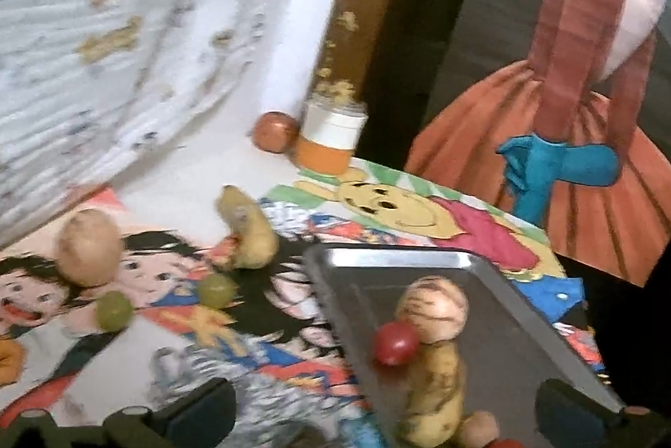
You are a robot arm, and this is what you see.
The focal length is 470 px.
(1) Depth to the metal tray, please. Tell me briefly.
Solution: It's roughly 38.4 centimetres from the lens.
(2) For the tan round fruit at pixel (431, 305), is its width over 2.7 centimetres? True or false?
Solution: True
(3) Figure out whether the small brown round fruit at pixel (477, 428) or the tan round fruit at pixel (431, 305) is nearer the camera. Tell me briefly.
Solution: Closer: the small brown round fruit
